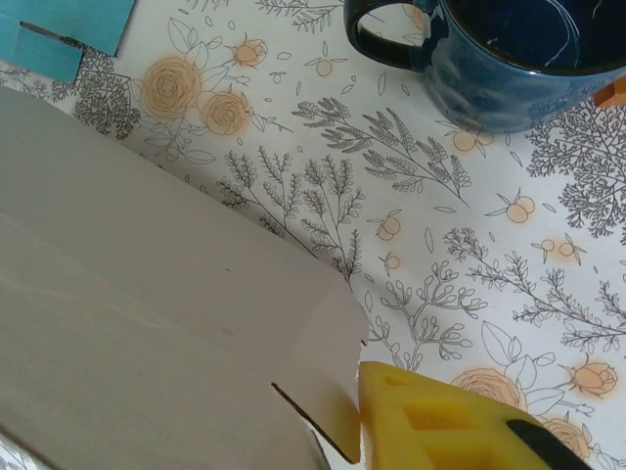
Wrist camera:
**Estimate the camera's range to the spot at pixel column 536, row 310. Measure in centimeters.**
20.0 cm

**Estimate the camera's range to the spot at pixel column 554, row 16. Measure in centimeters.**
18.8 cm

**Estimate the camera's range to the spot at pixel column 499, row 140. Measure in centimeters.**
20.4 cm

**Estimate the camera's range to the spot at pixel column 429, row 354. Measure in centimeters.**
20.9 cm

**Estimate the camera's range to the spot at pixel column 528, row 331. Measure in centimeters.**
20.0 cm

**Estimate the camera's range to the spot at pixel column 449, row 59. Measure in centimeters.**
14.8 cm

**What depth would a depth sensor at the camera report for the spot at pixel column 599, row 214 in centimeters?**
19.5 cm

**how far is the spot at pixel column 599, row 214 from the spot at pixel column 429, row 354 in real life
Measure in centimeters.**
11.4 cm

